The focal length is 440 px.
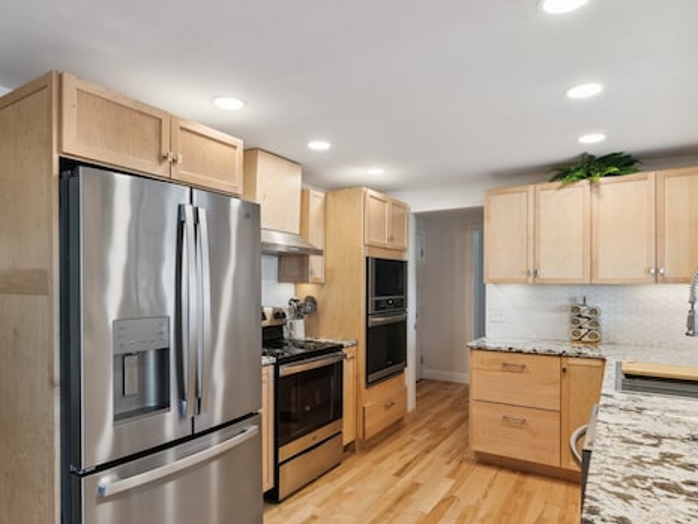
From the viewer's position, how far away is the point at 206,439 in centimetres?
197

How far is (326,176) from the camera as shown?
13.1 feet

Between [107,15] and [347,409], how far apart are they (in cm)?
289

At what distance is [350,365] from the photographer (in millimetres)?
3505

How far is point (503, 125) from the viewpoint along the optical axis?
8.86 feet

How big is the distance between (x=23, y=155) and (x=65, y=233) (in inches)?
16.3

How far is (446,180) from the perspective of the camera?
4.14 metres

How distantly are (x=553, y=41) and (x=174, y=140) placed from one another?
1661mm

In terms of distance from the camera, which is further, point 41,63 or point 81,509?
point 41,63

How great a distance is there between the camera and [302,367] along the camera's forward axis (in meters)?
2.88

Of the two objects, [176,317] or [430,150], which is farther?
[430,150]

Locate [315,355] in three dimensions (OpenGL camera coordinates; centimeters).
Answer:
(-23, -65, -304)

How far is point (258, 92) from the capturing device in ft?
7.30

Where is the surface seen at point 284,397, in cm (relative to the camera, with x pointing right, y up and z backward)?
(-41, -85, -276)

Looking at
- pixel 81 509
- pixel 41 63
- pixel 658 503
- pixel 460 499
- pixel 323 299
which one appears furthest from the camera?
pixel 323 299

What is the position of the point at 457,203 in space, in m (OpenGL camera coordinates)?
(1.03, 0.56, -4.28)

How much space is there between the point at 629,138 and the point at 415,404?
10.8ft

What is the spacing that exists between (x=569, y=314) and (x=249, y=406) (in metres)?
2.80

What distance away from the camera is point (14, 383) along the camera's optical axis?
1784 millimetres

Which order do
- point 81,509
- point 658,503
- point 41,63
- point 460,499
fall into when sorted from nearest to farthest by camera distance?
point 658,503
point 81,509
point 41,63
point 460,499

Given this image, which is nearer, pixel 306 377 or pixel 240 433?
pixel 240 433

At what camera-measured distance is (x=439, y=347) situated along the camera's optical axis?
6169 millimetres

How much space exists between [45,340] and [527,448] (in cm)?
306
